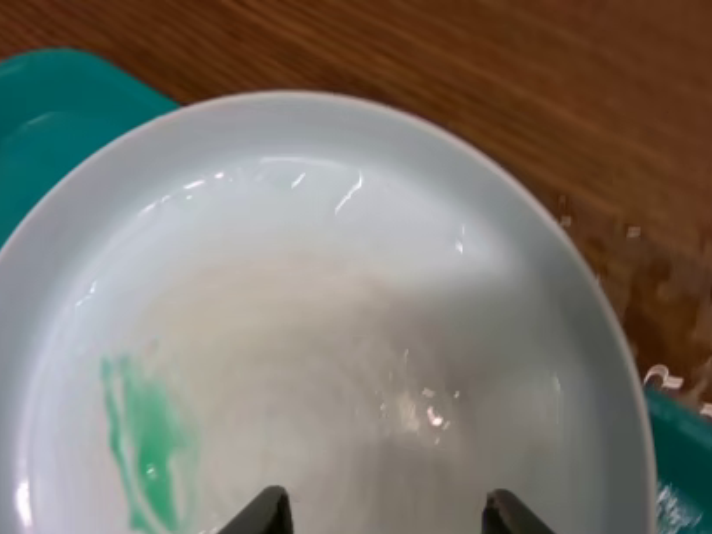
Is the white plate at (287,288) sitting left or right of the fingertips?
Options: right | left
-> left
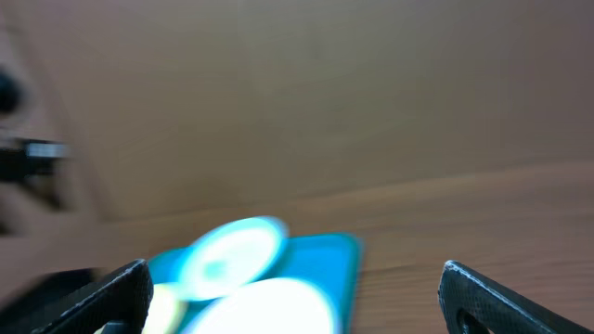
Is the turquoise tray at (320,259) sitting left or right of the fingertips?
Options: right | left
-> right
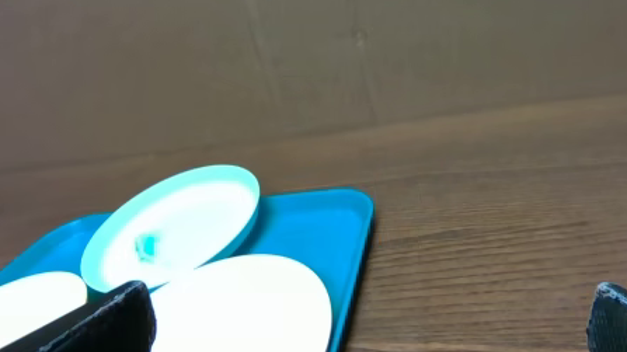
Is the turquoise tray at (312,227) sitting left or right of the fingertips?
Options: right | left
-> left
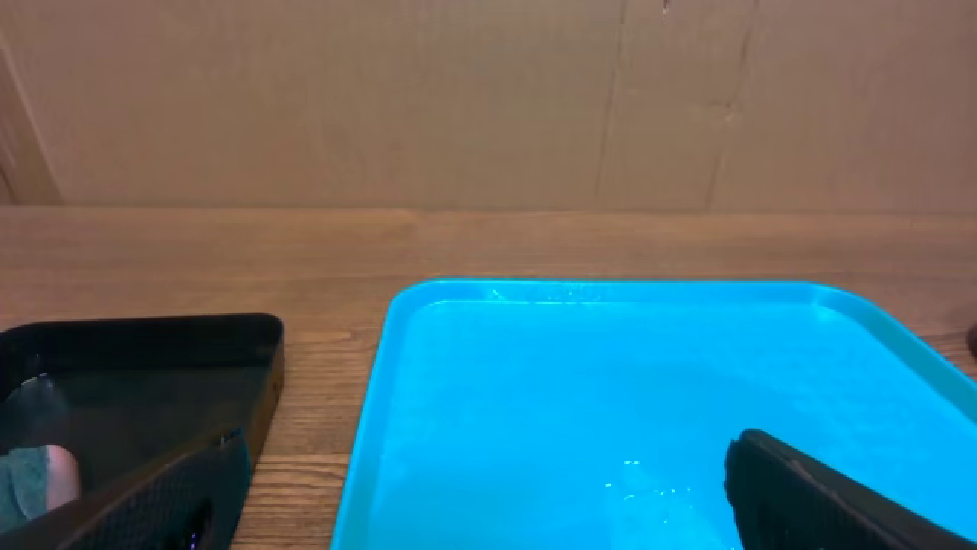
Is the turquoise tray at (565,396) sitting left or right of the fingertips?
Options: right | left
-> right
